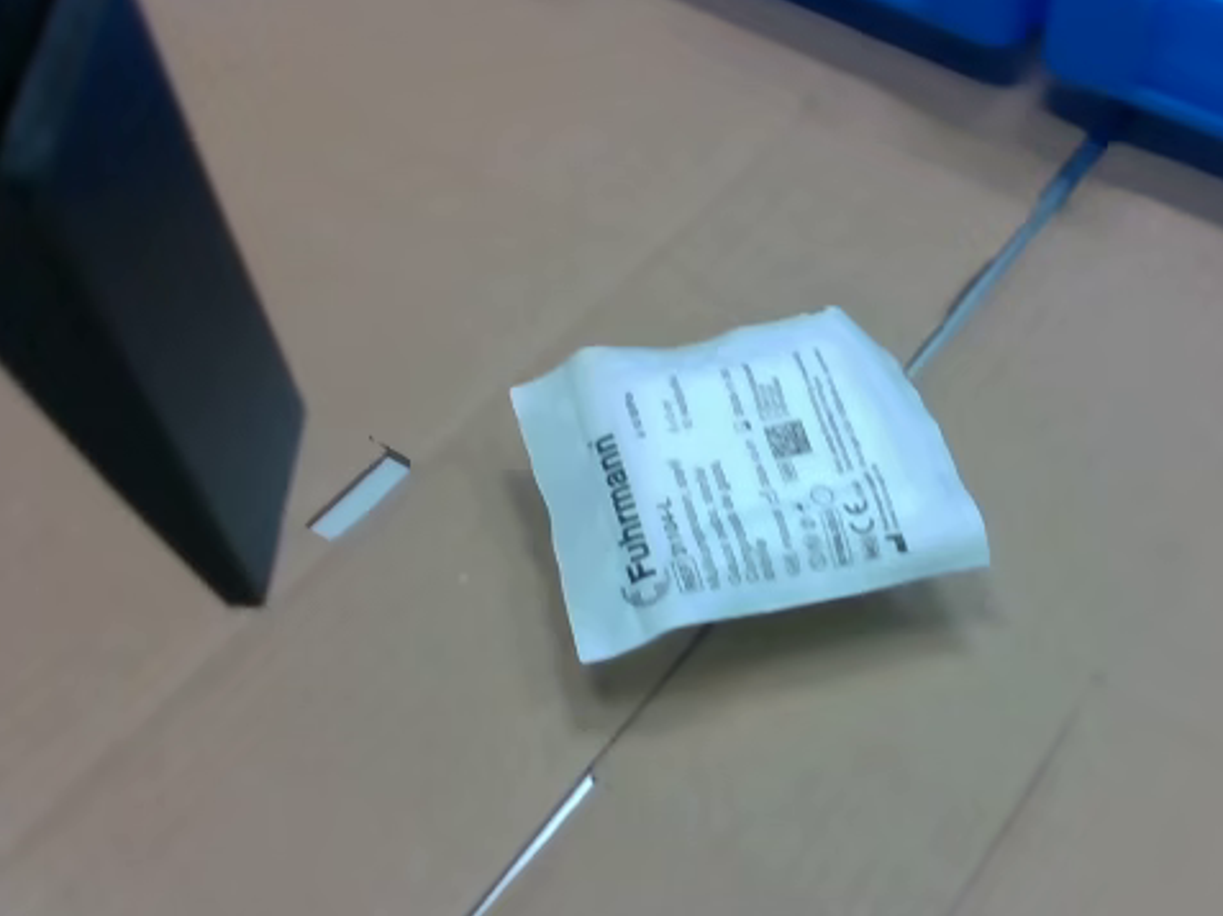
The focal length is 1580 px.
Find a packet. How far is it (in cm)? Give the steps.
Position in the image: (742, 478)
Edge pixels: (549, 516), (938, 421)
Size in the image = √((938 − 549)² + (516 − 421)²) = 400 px
Real size ≈ 8.4 cm
Distance from the camera = focal length × real size ÷ size in the image = 1580 × 8.4 ÷ 400 = 33.2 cm
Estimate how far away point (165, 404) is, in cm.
9.6
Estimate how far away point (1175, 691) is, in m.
0.333
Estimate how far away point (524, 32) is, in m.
0.458
